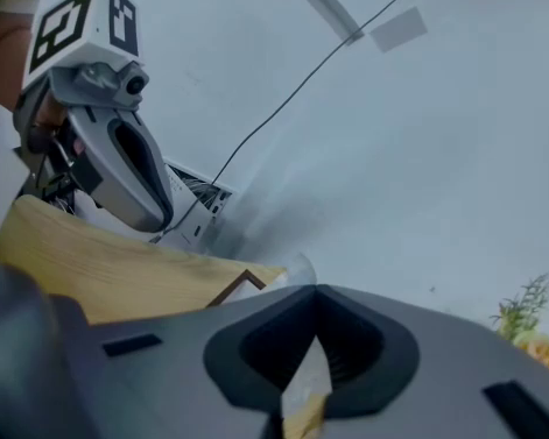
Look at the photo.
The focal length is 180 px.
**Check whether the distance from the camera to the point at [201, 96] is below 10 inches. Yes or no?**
No.

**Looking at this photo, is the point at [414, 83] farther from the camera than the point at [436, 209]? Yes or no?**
Yes.

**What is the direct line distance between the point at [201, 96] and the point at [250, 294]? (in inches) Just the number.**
23.4

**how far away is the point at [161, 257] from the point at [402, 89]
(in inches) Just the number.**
26.2

